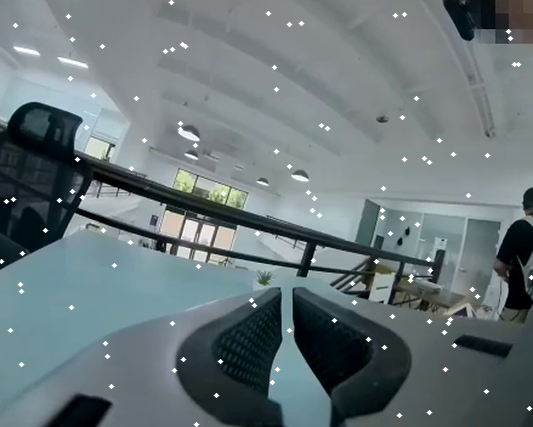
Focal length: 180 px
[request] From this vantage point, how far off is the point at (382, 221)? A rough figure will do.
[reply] 506 cm
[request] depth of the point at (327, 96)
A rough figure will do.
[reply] 324 cm
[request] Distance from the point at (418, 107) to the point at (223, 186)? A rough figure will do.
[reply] 627 cm
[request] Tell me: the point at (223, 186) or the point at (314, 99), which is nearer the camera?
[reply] the point at (314, 99)
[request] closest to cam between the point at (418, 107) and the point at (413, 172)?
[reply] the point at (418, 107)
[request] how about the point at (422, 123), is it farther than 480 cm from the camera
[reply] nope
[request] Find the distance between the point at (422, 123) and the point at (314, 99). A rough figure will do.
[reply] 227 cm
